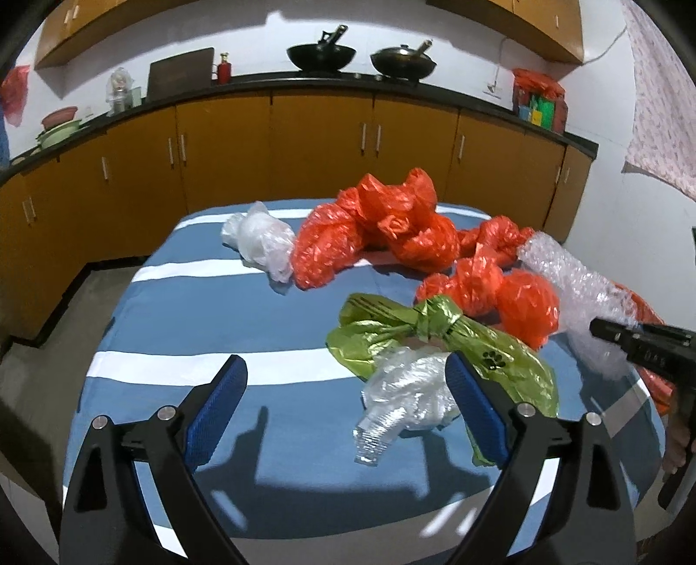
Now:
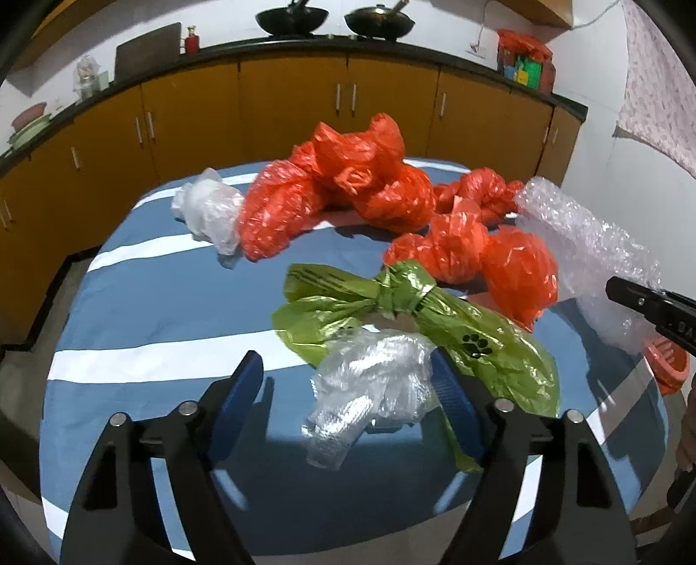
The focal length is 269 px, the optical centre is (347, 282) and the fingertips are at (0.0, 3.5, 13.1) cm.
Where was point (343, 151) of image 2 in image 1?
[387, 201]
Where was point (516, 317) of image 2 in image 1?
[524, 342]
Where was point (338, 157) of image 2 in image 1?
[382, 206]
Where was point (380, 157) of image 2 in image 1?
[417, 208]
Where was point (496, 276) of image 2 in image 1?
[508, 309]
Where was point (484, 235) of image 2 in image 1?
[499, 276]
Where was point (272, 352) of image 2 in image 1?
[324, 366]
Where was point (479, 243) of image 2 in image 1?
[495, 282]
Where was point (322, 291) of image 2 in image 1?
[371, 317]
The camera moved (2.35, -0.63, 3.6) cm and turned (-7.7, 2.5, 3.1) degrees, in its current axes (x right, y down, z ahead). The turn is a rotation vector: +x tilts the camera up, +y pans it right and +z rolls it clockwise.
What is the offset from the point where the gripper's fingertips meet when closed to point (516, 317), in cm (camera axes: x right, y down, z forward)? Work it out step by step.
In image 1: (524, 342)
Lens distortion: too large to triangulate
Depth by eye ≈ 15.5 cm
Right of the camera ≈ 11.4 cm
Down from the camera ≈ 2.4 cm
Offset = (right, down, depth) − fingertips = (11.4, 2.4, 15.5) − (0.0, 3.5, 13.1) = (11.4, -1.1, 2.4) cm
Between the fingers? no
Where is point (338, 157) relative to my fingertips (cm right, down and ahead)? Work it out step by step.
In image 1: (382, 206)
Lens distortion: too large to triangulate
Depth by eye ≈ 18.5 cm
Right of the camera ≈ -0.7 cm
Down from the camera ≈ -9.3 cm
Offset = (right, down, depth) − fingertips = (-0.7, -9.3, 18.5) − (0.0, 3.5, 13.1) = (-0.7, -12.8, 5.4) cm
Between the fingers? no
